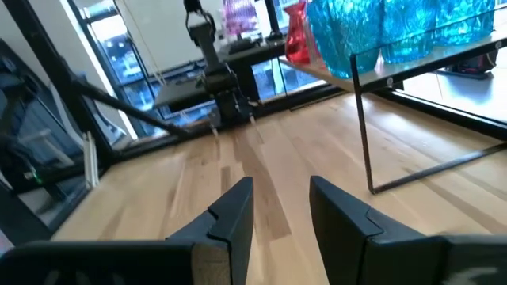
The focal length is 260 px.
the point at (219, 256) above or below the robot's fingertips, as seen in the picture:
Below.
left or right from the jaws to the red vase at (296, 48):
Right.
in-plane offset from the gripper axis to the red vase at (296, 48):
Right by 2.3 in, up by 2.0 in.
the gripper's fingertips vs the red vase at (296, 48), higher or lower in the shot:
Lower.
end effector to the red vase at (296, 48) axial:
16.0 in.
